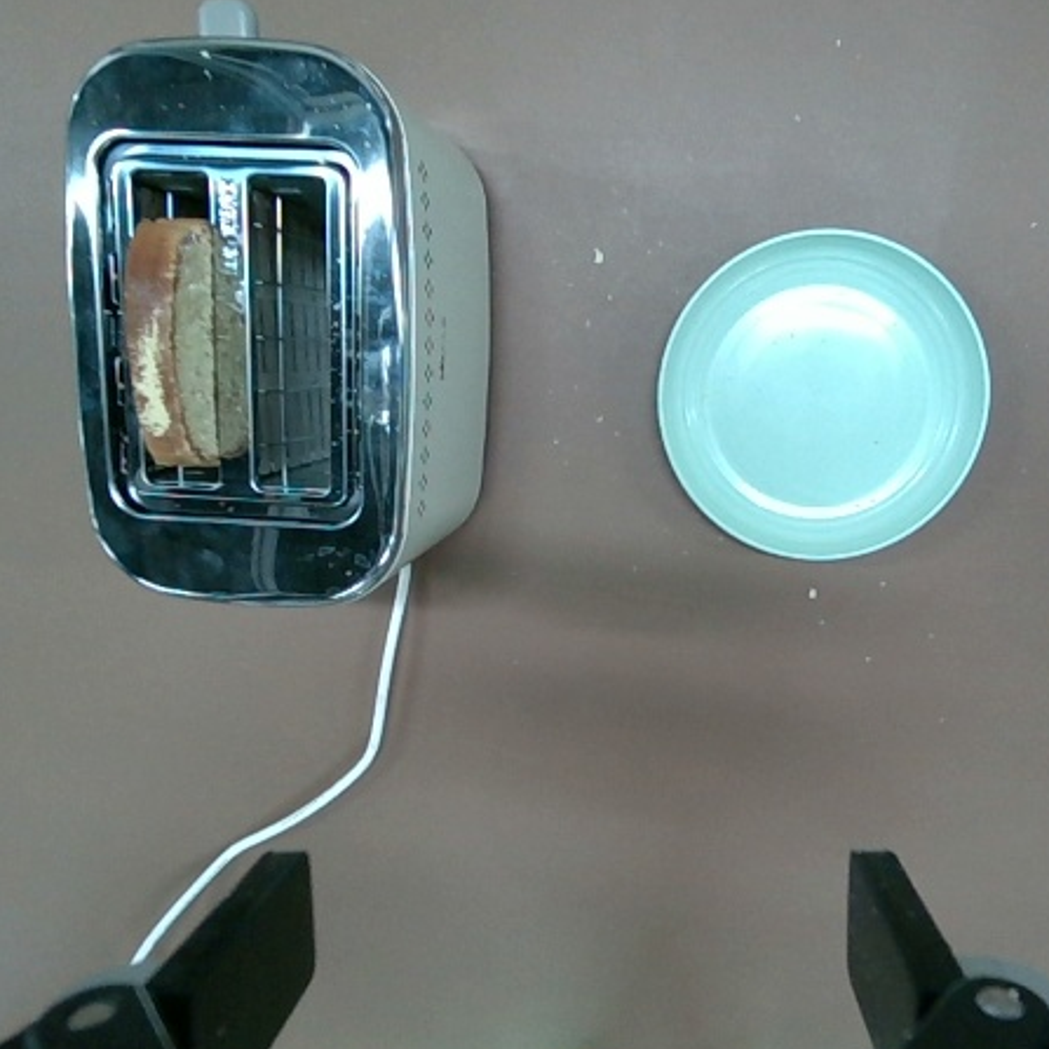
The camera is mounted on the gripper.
Question: If you read the photo like a line of English text, does the toaster come before or after the middle?
Answer: before

Question: Which way does the toaster travel if it's shoved outward, away from the photo's middle, right or left?
Answer: left

